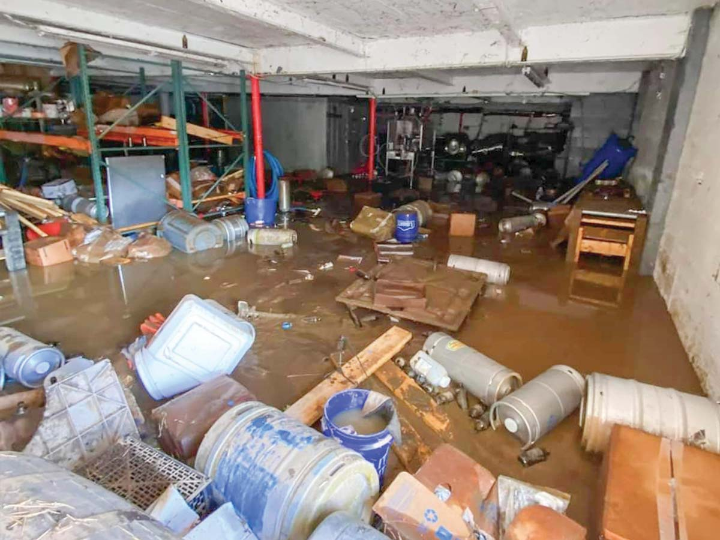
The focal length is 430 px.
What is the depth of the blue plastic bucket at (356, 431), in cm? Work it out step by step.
Edges: (324, 405), (387, 463)
Physical size ≈ 34.3 cm
Size in pixels = sqrt((387 - 324)^2 + (463 - 405)^2) = 86 px
Distance = focal length * physical size / size in pixels = 430 * 34.3 / 86 = 171.5 cm
